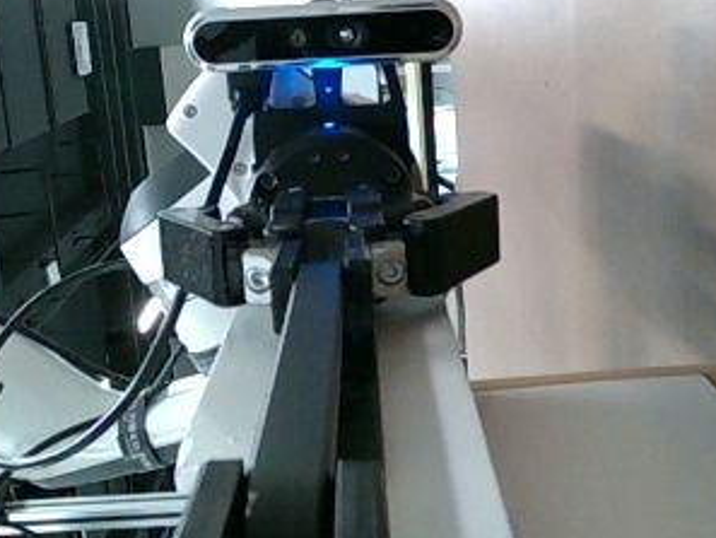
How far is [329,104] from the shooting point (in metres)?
0.369

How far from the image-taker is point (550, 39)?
0.719 m

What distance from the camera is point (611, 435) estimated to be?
356 mm

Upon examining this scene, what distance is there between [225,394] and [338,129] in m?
0.142

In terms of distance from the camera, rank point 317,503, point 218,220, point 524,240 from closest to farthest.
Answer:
point 317,503 < point 218,220 < point 524,240

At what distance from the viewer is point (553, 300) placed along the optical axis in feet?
2.580

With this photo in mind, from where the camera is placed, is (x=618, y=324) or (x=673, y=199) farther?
(x=618, y=324)

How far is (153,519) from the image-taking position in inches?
57.06

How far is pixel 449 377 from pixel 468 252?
0.087 meters

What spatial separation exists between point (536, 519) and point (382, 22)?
19.0 cm

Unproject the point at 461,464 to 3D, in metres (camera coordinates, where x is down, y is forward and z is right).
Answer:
(0.042, 0.208, 0.023)

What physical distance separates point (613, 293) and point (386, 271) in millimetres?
339

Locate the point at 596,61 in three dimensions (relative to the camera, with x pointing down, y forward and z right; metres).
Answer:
(-0.135, 0.596, 0.155)

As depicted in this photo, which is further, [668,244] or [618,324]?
[618,324]

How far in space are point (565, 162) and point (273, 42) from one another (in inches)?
15.63

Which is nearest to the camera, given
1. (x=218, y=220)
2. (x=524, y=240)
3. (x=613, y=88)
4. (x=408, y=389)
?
(x=408, y=389)

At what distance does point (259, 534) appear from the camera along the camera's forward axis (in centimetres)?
14.5

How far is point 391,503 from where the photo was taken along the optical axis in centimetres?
19.4

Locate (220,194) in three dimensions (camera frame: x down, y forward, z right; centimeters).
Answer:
(-3.2, 39.1, -5.8)

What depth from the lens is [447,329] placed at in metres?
0.280

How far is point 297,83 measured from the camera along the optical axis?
1.219 ft

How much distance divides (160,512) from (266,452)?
1.360m
